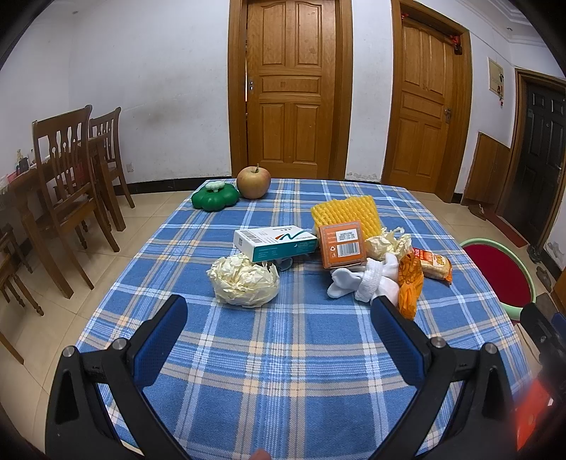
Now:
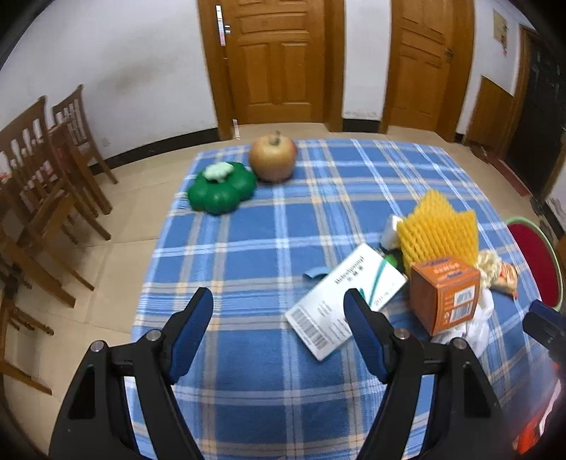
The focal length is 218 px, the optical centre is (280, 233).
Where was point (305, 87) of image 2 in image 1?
[313, 148]
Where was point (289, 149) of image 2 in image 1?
[262, 175]
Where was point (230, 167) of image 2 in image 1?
[223, 183]
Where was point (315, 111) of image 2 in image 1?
[321, 171]
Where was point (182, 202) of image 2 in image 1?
[187, 204]
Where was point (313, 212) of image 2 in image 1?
[271, 215]
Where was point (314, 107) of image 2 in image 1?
[320, 167]
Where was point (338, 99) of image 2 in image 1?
[341, 160]
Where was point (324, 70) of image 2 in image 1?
[332, 133]
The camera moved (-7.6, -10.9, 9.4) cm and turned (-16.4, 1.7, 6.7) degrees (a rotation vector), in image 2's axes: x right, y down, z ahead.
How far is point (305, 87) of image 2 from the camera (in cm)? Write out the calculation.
Match in image 1: (313, 148)
Lens distortion: too large to triangulate
Estimated depth: about 149.8 cm
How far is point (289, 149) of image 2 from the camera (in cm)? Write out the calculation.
Match in image 1: (262, 175)
Lens distortion: small
Corrected for the turn = (262, 175) rotated by (16.4, -1.7, -6.7) degrees = (241, 104)
Shift in x = 241 - 289 = -48 px
Pixels from centre = 241 - 280 = -39 px
Depth = (focal length * move right - pixels from centre * move ahead) / shift = (218 * (-7.6) - (-39) * 9.4) / (-48) = (-1656.8 - (-366.6)) / (-48) = -1290.2 / (-48) = 26.9 cm
